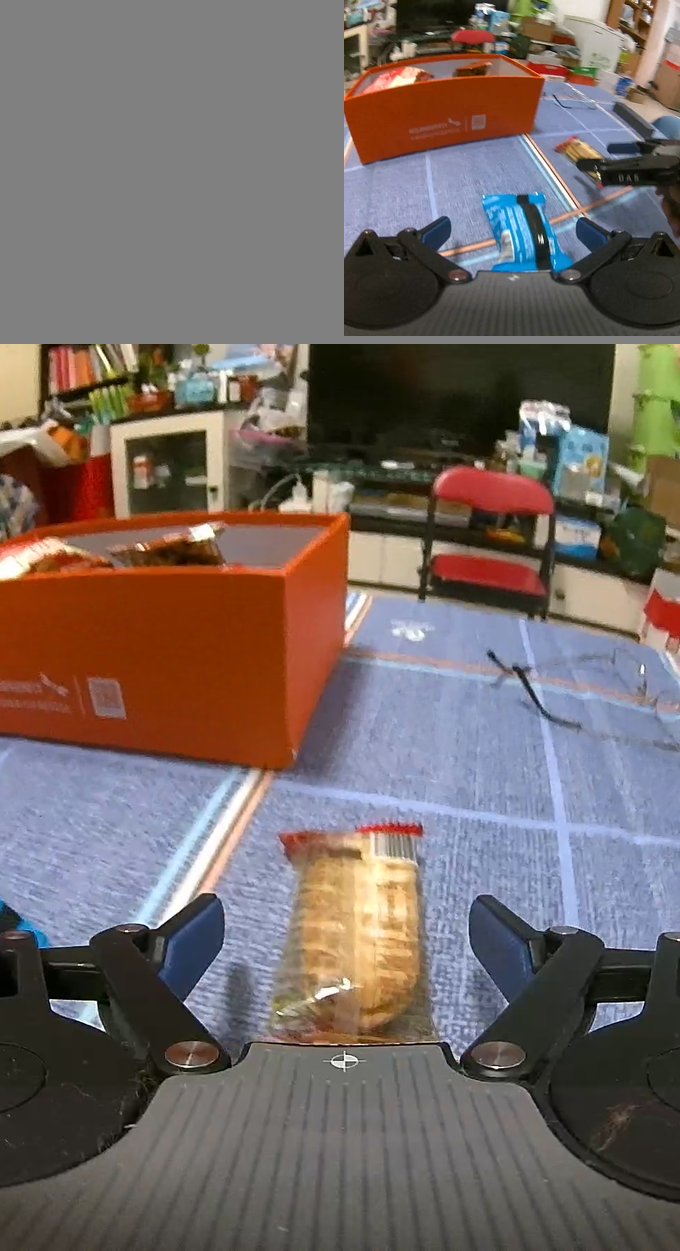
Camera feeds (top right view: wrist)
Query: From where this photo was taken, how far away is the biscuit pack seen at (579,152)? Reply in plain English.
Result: 290 mm.
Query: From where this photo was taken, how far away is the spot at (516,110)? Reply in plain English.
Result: 286 mm.
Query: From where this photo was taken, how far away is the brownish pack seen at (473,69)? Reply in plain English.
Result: 266 mm.
